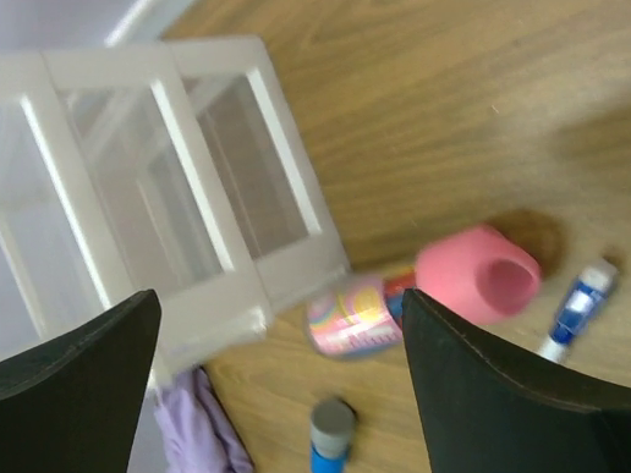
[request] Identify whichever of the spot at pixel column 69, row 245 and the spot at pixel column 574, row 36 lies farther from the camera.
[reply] The spot at pixel column 69, row 245 is farther.
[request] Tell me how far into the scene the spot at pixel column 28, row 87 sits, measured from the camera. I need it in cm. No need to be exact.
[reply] It's about 21 centimetres away.
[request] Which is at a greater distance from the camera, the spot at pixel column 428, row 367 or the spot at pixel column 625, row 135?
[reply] That's the spot at pixel column 625, row 135.
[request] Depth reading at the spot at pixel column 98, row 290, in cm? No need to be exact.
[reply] That's 22 centimetres.
